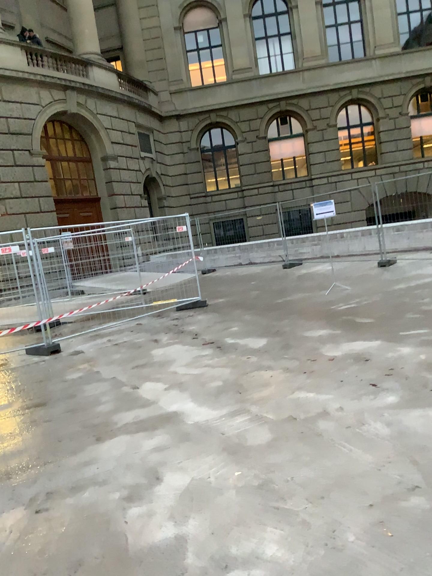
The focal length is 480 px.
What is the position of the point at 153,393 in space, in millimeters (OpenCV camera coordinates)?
(-596, 1077, 4590)

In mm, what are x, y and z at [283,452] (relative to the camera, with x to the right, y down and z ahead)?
(430, 1070, 2996)

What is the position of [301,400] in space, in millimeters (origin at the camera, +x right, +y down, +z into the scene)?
(693, 952, 3828)

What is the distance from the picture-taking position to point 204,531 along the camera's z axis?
2.31m

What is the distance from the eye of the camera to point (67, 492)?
2.90 m

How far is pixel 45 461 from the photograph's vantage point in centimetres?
342

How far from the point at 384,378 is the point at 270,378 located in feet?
3.44

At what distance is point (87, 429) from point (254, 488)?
178cm

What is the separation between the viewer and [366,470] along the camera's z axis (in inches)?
103

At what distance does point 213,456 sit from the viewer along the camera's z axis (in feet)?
10.1

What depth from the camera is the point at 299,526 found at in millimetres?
2225

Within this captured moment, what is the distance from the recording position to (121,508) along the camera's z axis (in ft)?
8.56

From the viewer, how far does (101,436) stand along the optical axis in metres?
3.70

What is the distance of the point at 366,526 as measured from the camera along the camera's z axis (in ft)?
7.04
